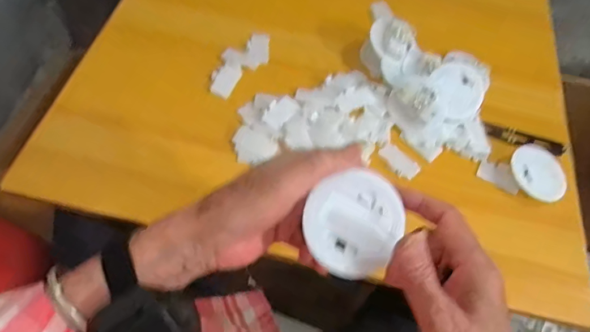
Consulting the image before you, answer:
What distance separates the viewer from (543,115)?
1.894 ft

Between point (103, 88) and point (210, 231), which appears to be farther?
point (103, 88)

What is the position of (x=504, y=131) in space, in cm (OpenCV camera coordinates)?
(25.2, -4.2, 54.2)

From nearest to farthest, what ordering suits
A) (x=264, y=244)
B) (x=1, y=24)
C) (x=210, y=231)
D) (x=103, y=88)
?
(x=210, y=231) → (x=264, y=244) → (x=103, y=88) → (x=1, y=24)

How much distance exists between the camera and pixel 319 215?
28.8 centimetres

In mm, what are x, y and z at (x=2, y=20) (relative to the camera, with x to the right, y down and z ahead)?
(-612, -304, 943)

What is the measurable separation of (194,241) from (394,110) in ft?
1.06

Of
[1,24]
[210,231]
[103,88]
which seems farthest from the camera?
[1,24]

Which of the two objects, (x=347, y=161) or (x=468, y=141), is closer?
(x=347, y=161)

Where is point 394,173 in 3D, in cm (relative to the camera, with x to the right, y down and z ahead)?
(11.0, 0.8, 49.9)

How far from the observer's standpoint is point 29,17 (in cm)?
98.6

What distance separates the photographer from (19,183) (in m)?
0.46

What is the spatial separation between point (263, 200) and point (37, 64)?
1010 mm

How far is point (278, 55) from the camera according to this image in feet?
2.07

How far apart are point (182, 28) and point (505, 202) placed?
17.33 inches

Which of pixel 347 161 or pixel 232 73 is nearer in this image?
pixel 347 161

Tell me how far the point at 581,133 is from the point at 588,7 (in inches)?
15.77

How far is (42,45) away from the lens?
1051 mm

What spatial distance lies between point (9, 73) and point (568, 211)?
1088 mm

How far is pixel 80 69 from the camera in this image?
529mm

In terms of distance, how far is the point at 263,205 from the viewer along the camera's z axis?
27.4 cm

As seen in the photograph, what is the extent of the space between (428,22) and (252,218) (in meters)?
0.51

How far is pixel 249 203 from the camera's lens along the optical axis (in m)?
0.27
